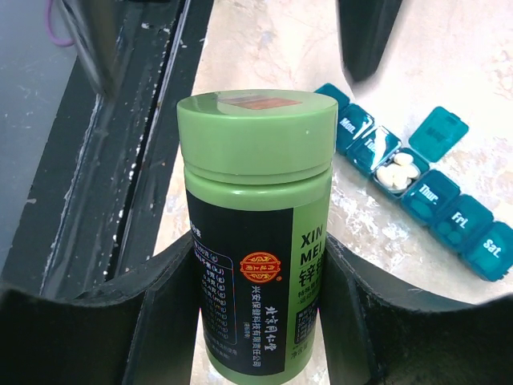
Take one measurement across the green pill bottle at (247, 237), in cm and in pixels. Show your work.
True size ≈ 4.4 cm
Endpoints: (193, 237), (325, 237)
Size in pixels = 325 - 193 = 132 px
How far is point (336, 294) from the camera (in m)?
0.103
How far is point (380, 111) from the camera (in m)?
0.290
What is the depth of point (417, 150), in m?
0.251
